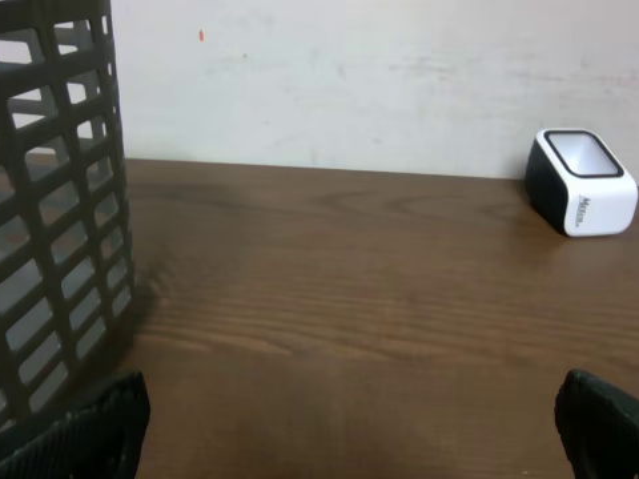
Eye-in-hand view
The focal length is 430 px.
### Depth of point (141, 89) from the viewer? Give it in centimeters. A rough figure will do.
Roughly 60 centimeters.

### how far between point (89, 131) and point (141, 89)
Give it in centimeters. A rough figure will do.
Just about 40 centimeters.

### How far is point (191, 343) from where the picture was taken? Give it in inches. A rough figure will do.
13 inches or so.

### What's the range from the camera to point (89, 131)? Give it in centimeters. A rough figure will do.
The camera is 24 centimeters from point (89, 131).

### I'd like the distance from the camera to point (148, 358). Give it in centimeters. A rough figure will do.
32 centimeters, roughly.

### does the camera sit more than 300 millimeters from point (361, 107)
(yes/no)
yes

